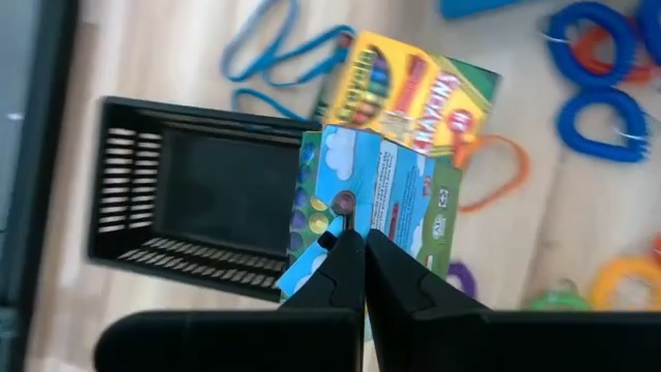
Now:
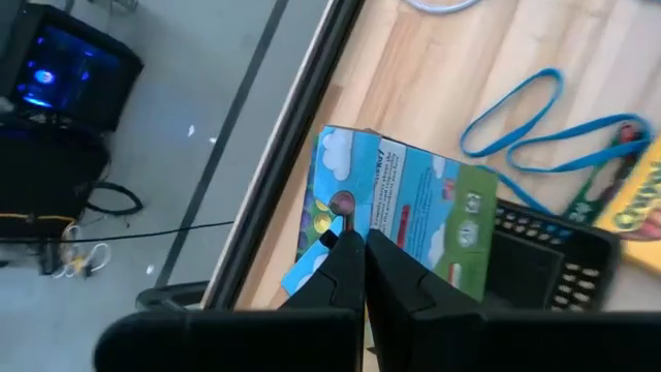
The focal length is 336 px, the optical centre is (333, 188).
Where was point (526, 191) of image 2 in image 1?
[283, 105]
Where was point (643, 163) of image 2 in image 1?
[348, 65]
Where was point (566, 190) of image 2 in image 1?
[310, 98]
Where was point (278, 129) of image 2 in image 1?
[28, 81]
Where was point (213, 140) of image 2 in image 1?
[19, 115]
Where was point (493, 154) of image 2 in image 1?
[252, 76]
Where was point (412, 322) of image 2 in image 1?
on the gripper
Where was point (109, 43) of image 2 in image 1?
out of view
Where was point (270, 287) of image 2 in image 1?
[75, 253]
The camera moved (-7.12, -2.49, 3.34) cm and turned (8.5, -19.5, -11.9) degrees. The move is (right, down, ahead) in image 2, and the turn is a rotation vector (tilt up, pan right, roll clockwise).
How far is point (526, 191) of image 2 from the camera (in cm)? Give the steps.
Match in image 1: (283, 105)
Lens distortion: small
With the camera's turn undone = (283, 105) rotated by (-8.5, 19.5, 11.9) degrees = (411, 159)
Shift in x = 411 − 526 = -115 px
Pixels from centre = 411 − 333 = 78 px
Depth = (focal length × move right − pixels from centre × move ahead) ÷ shift = (336 × (-7.12) − 78 × 3.34) ÷ (-115) = (-2392.32 − 260.52) ÷ (-115) = -2652.84 ÷ (-115) = 23.1 cm
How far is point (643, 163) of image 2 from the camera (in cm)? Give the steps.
Match in image 1: (348, 65)
Lens distortion: small
With the camera's turn undone = (348, 65) rotated by (-8.5, 19.5, 11.9) degrees = (487, 129)
Shift in x = 487 − 643 = -156 px
Pixels from centre = 487 − 333 = 154 px
Depth = (focal length × move right − pixels from centre × move ahead) ÷ shift = (336 × (-7.12) − 154 × 3.34) ÷ (-156) = (-2392.32 − 514.36) ÷ (-156) = -2906.68 ÷ (-156) = 18.6 cm
